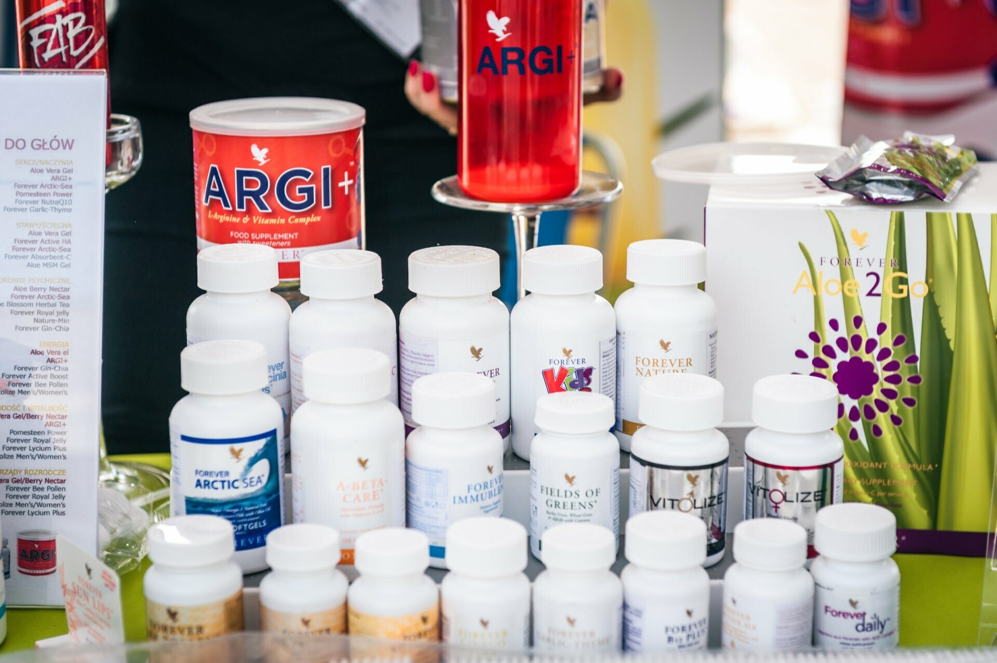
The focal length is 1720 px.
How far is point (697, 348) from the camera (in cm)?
104.5
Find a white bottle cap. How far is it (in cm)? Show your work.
Pixel: (454, 271)
Endpoints: (409, 272), (498, 270)
Apparent size = √((498 - 409)² + (272 - 270)²) = 89 px
Real size ≈ 5.4 cm
Distance = focal length × real size / apparent size = 1720 × 5.4 / 89 = 104.4 cm
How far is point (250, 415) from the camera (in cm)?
96.4
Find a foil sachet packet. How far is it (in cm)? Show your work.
Pixel: (900, 167)
Endpoints: (817, 174), (974, 163)
Apparent size = √((974 - 817)² + (174 - 163)²) = 157 px
Real size ≈ 10.2 cm
Distance = focal length × real size / apparent size = 1720 × 10.2 / 157 = 111.7 cm
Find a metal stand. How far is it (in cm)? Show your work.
Pixel: (530, 211)
Endpoints: (436, 200), (618, 197)
Apparent size = √((618 - 436)² + (200 - 197)²) = 182 px
Real size ≈ 11.4 cm
Distance = focal length × real size / apparent size = 1720 × 11.4 / 182 = 107.7 cm
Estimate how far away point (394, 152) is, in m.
1.538
